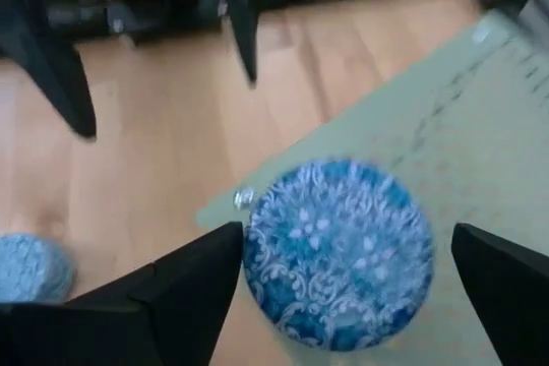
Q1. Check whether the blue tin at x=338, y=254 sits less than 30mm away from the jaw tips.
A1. yep

